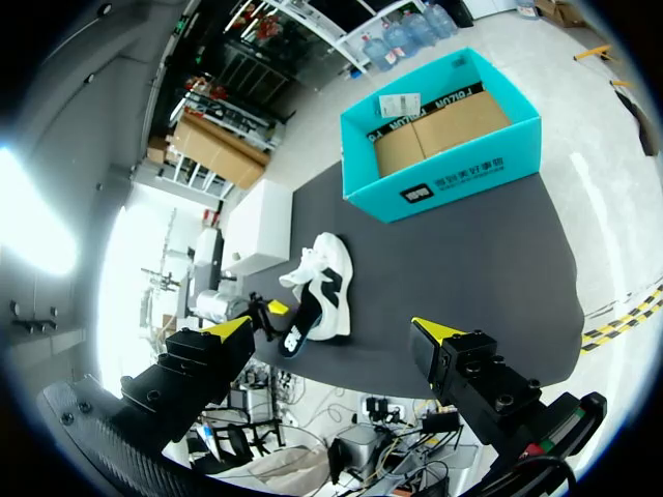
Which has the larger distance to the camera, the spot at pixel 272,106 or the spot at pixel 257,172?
The spot at pixel 272,106, it's more distant.
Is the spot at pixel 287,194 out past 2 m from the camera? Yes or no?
No.
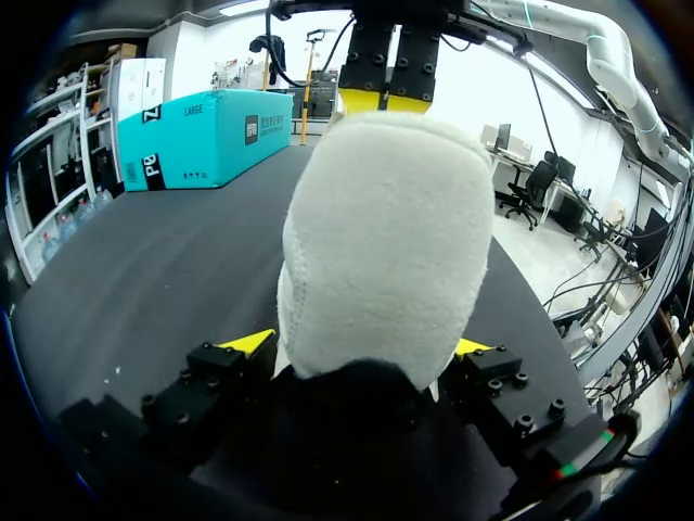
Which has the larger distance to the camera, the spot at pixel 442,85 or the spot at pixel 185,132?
The spot at pixel 442,85, it's more distant.
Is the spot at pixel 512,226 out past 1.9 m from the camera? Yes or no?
Yes.
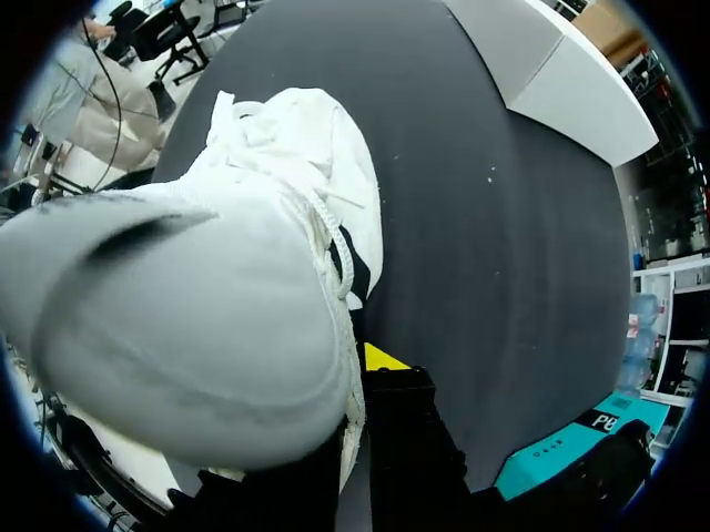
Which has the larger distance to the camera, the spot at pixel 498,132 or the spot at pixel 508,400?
The spot at pixel 498,132, it's more distant.
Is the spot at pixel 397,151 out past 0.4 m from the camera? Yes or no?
No.
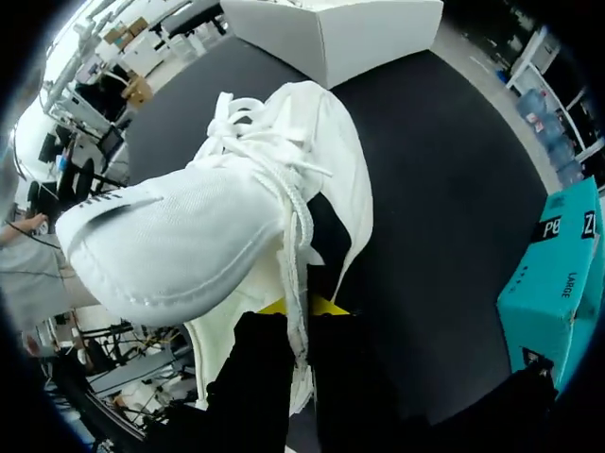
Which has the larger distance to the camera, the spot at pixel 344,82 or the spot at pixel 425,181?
The spot at pixel 344,82, it's more distant.
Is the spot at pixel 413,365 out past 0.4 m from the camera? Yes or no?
No.
